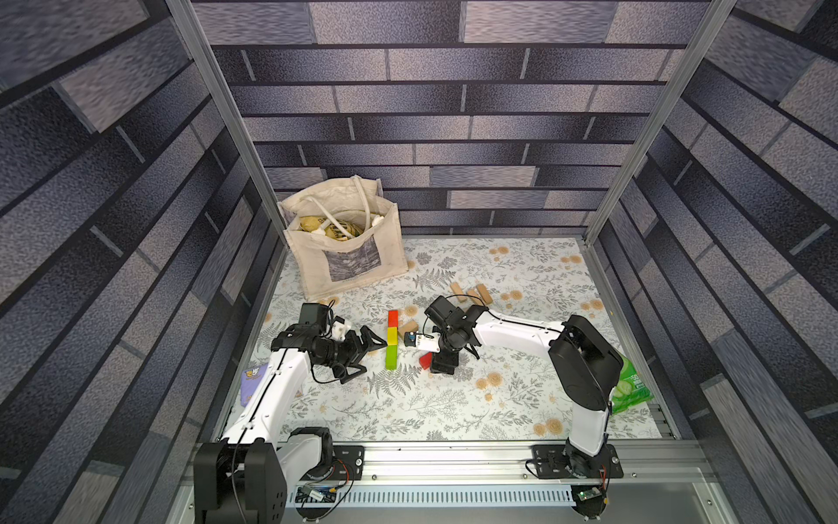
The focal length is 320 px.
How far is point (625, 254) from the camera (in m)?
1.060
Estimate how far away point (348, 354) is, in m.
0.723
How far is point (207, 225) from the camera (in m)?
0.812
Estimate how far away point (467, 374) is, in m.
0.898
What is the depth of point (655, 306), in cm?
92.3
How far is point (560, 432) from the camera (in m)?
0.802
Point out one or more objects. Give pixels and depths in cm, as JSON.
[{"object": "green wooden block", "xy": [391, 352], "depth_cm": 92.2}, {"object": "beige canvas tote bag", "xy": [341, 233], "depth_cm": 91.5}, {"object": "yellow items inside bag", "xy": [307, 224], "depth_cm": 92.4}]
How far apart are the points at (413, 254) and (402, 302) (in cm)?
21.2
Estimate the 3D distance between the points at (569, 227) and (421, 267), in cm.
61.4
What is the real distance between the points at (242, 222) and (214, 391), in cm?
49.0
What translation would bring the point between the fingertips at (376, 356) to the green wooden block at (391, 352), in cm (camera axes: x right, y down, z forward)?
2.9, 2.0, 11.4
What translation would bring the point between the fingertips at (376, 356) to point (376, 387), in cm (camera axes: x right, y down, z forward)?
-0.7, 10.4, 6.5
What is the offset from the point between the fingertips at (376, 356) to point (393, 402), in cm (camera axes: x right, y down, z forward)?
4.1, 13.4, 3.9
